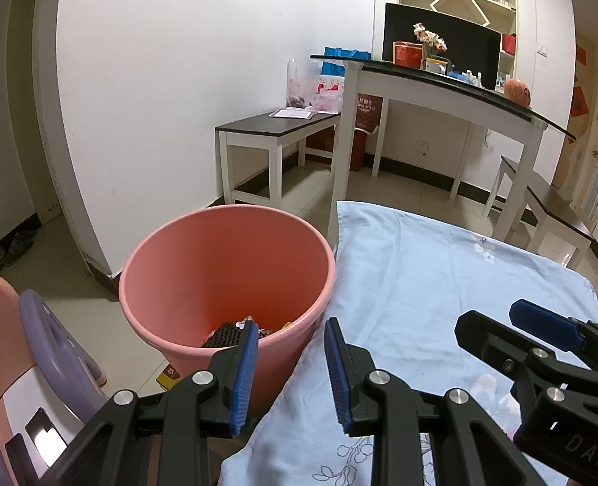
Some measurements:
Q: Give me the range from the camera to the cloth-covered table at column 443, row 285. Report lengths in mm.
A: 297 millimeters
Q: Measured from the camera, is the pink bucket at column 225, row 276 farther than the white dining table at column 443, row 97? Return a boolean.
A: False
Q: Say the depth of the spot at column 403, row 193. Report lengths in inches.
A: 64.7 inches
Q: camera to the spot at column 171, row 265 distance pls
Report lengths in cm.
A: 31.8 centimeters
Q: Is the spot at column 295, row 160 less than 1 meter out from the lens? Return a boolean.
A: False
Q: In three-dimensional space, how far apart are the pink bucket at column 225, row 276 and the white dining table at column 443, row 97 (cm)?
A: 73.5 centimeters
